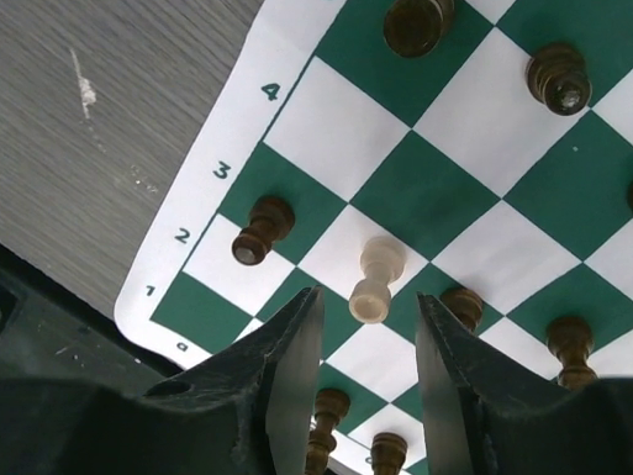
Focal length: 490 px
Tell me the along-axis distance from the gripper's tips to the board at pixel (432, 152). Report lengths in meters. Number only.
0.040

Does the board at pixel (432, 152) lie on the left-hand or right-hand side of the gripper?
right

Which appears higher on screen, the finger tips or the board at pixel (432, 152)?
the board at pixel (432, 152)

